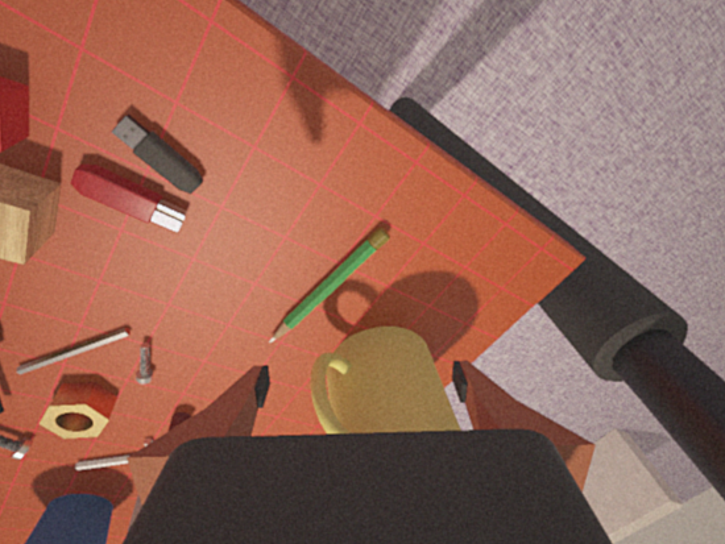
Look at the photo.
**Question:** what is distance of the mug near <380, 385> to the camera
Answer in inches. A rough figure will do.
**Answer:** 10

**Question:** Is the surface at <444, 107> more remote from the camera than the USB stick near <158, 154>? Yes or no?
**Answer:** yes

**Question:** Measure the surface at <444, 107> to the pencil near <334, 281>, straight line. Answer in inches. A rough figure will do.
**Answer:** 37

